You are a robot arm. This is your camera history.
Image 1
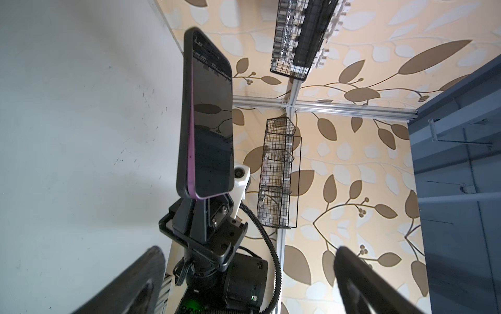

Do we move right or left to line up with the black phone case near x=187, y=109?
Looks like left.

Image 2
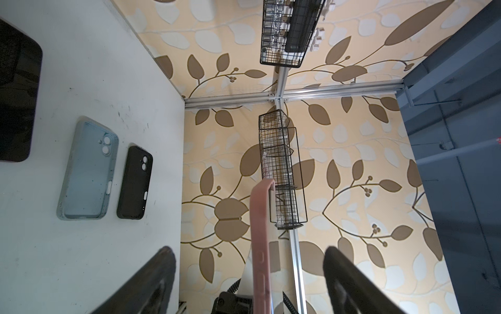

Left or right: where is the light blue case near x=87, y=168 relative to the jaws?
Looks like left.

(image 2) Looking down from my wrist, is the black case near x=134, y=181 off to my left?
Yes.

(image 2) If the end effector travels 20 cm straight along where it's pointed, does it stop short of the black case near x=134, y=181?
Yes.

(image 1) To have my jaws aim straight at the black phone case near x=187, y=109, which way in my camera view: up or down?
Move the hand up.

